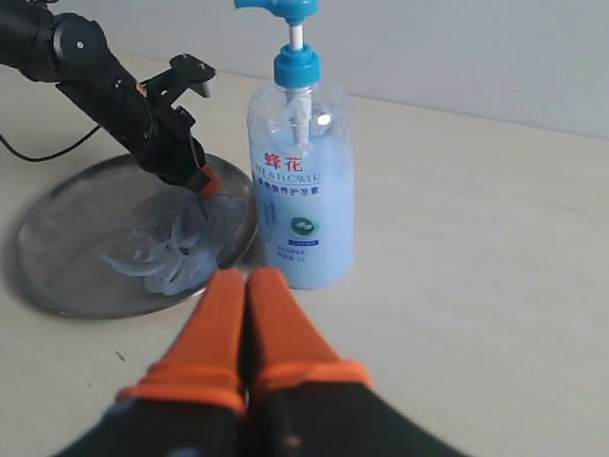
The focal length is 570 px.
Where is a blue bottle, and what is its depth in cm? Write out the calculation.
Position in the image: (298, 115)
Opposite edges: (250, 143), (349, 133)
Apparent span = sqrt((349 - 250)**2 + (143 - 133)**2) = 100 px
Actual span ~ 8.0 cm
Distance from the camera = focal length * actual span / apparent span = 570 * 8.0 / 100 = 45.6 cm
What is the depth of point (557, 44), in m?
0.626
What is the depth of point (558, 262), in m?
0.518
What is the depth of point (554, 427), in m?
0.400
